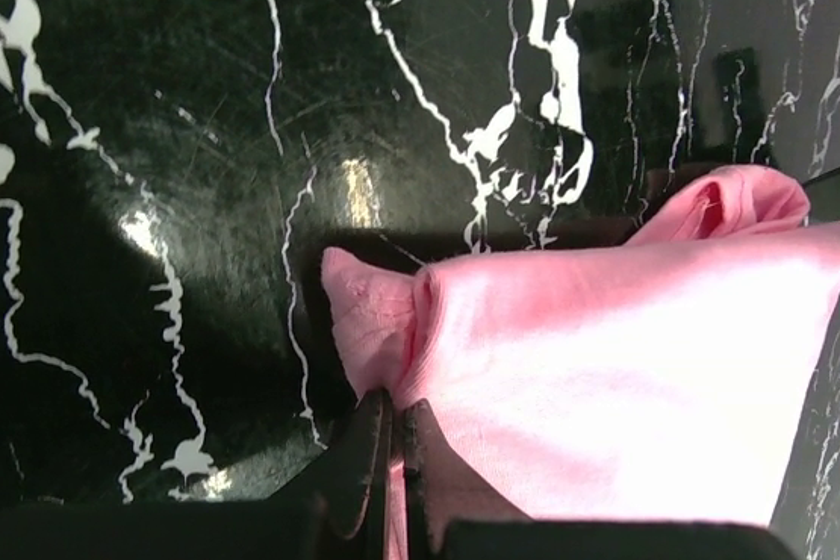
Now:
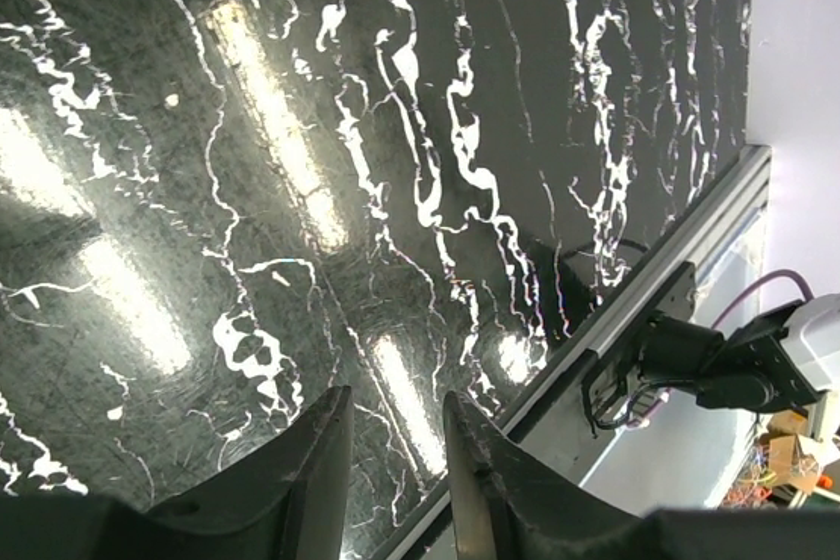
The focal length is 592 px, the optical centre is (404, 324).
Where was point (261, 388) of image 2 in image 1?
out of view
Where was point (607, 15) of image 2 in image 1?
out of view
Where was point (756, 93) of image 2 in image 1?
out of view
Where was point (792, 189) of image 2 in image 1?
out of view
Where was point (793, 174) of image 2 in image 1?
out of view
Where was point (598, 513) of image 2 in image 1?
on the gripper
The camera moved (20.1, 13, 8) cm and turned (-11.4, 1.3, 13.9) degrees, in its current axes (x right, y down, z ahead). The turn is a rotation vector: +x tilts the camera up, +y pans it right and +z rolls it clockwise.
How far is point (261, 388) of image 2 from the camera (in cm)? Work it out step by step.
Match in image 1: out of view, so can't triangulate
Estimated depth ≈ 28.5 cm
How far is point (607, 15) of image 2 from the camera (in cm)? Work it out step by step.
Match in image 1: out of view, so can't triangulate
Estimated depth ≈ 39.4 cm
